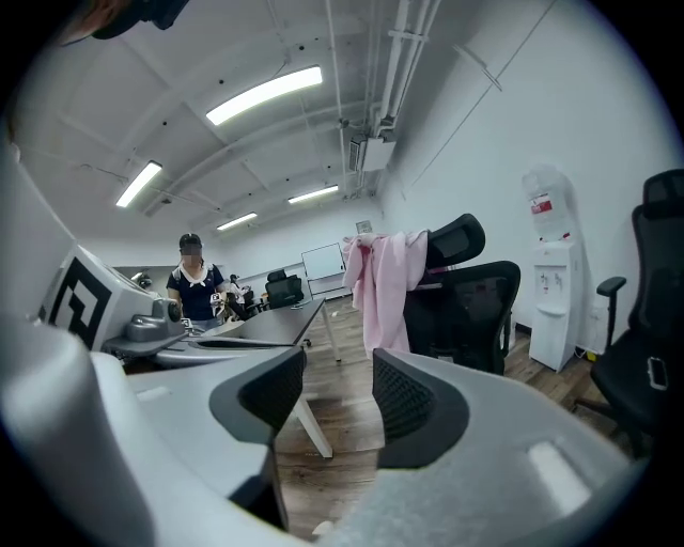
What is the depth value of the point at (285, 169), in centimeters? The point at (285, 169) sits about 309.2 cm away.
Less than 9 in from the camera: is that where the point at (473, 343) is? Nope
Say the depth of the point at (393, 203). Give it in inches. Looks like 139.7 in.
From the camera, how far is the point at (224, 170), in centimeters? Somewhere near 243.6 cm.
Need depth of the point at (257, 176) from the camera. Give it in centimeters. Close to 290.2 cm.
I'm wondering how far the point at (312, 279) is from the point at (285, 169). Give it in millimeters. Looks like 2936 mm.
